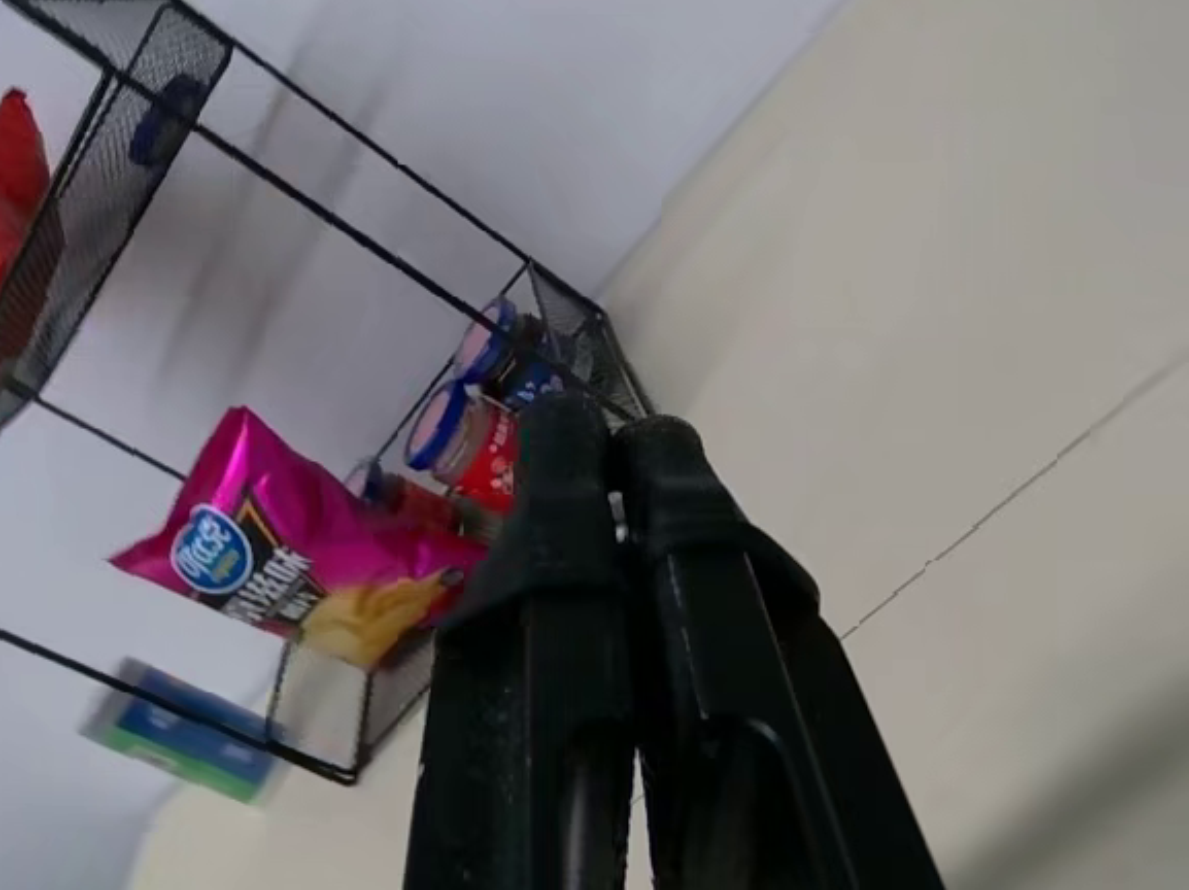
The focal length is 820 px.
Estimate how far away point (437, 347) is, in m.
0.630
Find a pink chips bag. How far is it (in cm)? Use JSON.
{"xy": [266, 540], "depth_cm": 44.4}
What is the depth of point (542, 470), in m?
0.085
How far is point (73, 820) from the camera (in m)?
0.868
